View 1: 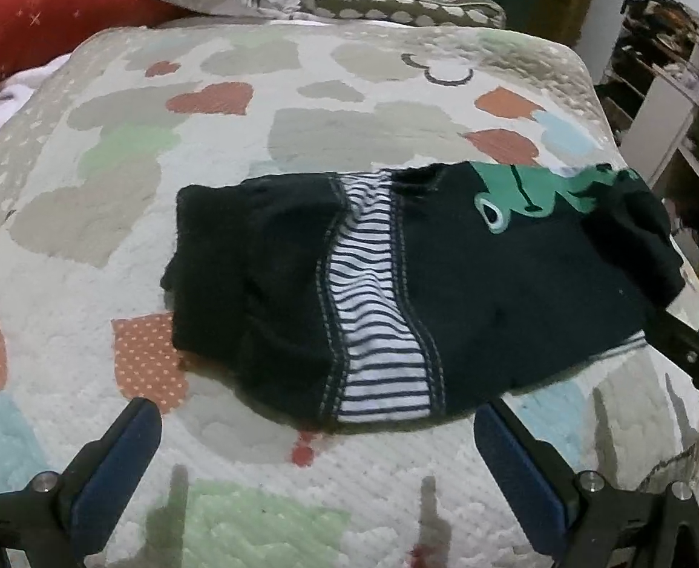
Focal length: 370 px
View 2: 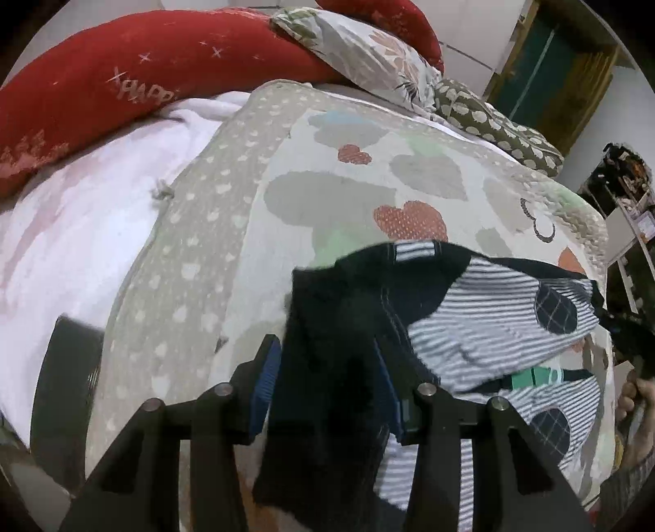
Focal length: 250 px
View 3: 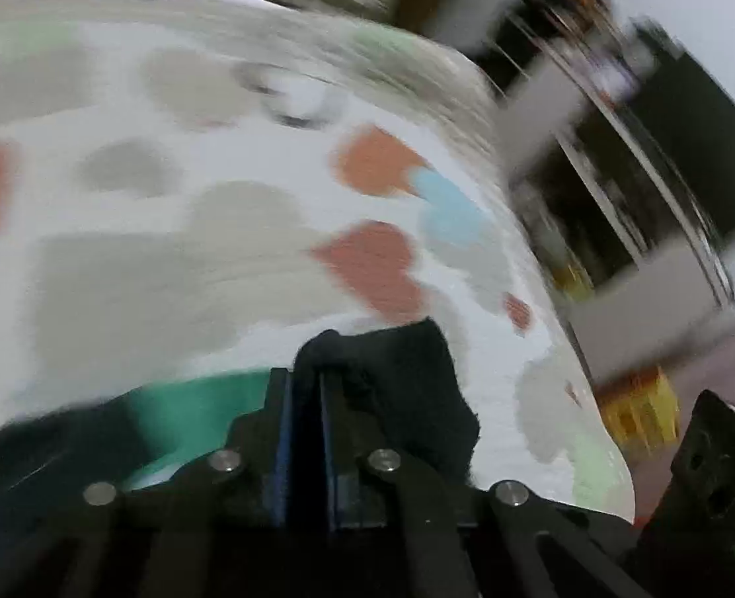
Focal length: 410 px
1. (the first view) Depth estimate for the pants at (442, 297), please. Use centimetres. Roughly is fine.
approx. 19 cm
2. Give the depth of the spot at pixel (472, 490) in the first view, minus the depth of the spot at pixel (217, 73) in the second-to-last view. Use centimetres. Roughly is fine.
-16 cm
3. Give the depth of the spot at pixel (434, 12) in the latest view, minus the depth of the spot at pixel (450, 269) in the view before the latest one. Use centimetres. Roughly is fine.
200 cm
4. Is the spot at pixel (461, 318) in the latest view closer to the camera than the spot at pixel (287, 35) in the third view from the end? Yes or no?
yes
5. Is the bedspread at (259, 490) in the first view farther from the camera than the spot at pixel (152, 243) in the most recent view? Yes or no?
no
